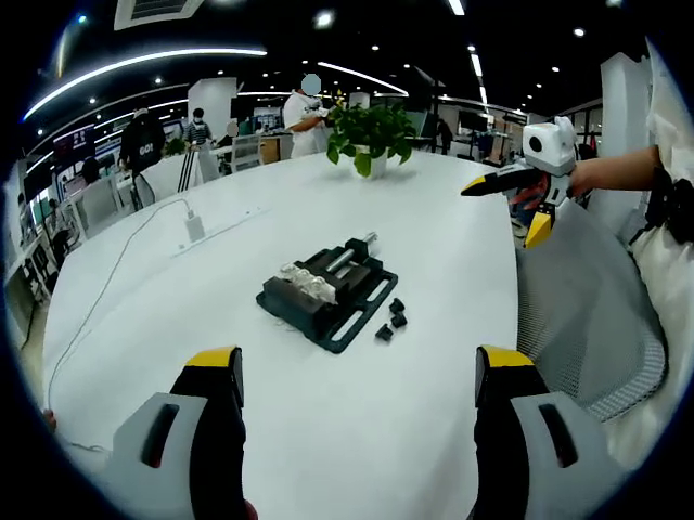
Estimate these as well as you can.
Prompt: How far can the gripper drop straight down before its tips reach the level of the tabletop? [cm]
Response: 9.3

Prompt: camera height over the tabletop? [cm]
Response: 20.3

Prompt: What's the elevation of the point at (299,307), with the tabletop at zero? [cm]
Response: 4.2

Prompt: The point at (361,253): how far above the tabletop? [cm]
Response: 3.3

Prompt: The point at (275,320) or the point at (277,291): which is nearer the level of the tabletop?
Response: point at (275,320)

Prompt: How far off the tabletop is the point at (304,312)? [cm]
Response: 4.1

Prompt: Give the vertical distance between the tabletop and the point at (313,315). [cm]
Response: 4.1

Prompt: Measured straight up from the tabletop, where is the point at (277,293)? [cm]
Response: 4.1

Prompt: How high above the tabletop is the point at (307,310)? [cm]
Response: 4.3

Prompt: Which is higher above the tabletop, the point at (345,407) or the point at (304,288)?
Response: point at (304,288)

